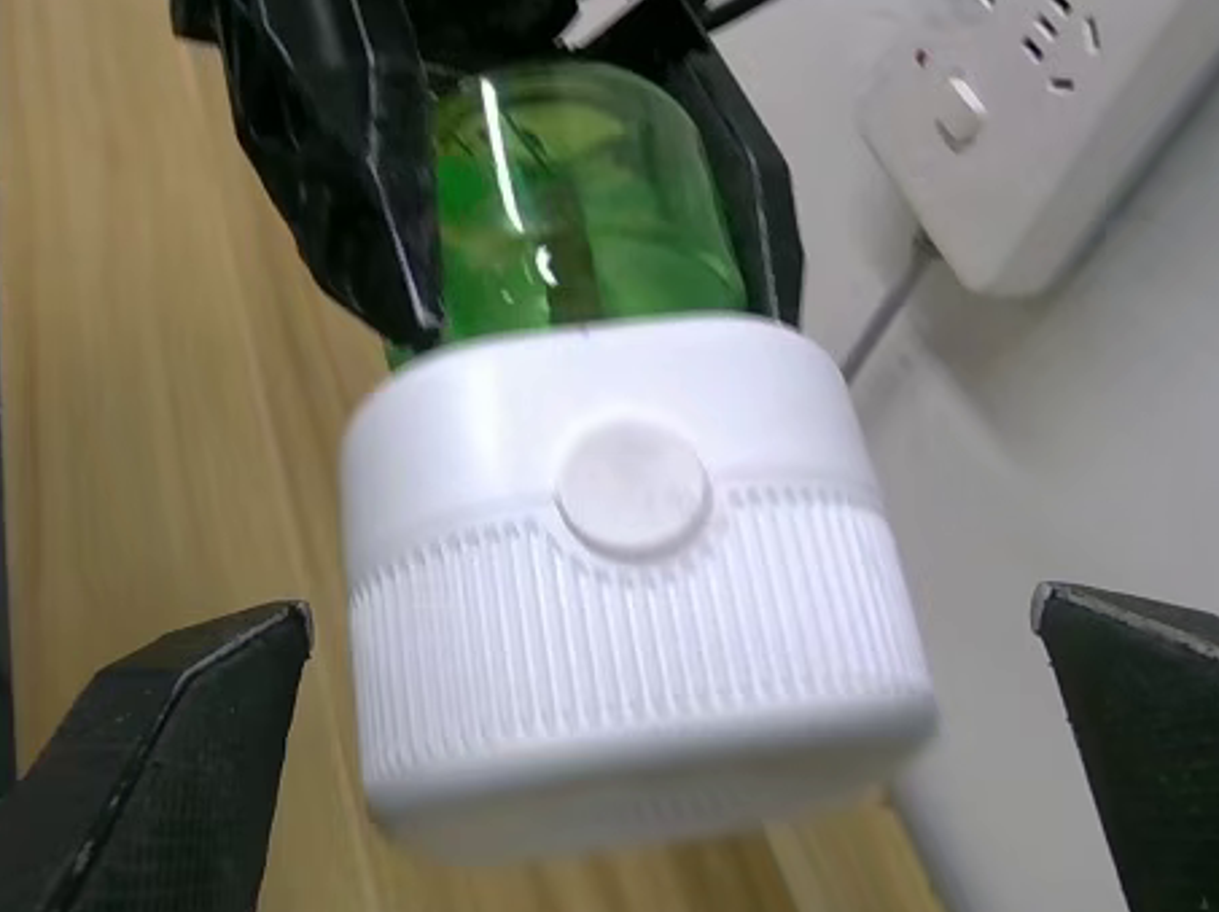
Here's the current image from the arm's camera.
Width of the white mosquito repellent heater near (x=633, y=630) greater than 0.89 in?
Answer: yes
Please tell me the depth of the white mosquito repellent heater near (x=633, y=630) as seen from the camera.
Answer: roughly 87 mm
